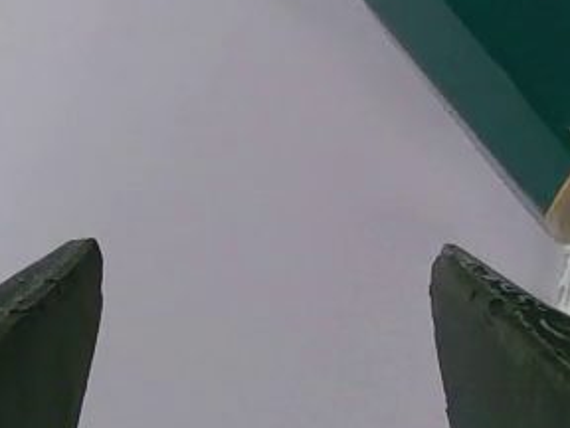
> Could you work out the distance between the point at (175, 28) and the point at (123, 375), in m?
0.286 m.
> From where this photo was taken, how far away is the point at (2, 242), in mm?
582 mm.
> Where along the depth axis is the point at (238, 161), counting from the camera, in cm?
64.2 cm.
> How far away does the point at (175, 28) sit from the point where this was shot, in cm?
64.7 cm.
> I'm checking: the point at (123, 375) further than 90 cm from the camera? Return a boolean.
False
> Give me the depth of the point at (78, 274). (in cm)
13.3 cm.
